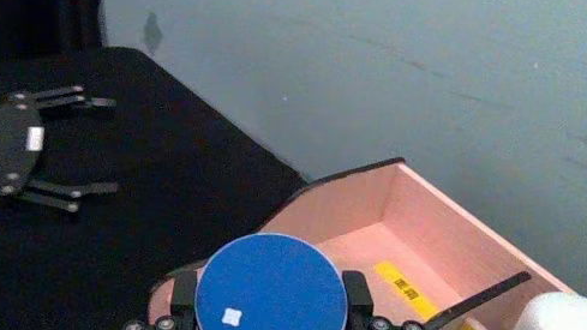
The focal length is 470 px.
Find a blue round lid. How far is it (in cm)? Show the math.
Pixel: (270, 298)
Edges: (196, 304), (346, 304)
Apparent size = 346 - 196 = 150 px
Physical size ≈ 4.6 cm
Depth = focal length × physical size / apparent size = 470 × 4.6 / 150 = 14.4 cm
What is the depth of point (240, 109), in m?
0.626
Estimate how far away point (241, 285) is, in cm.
14.7
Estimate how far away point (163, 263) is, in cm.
41.7
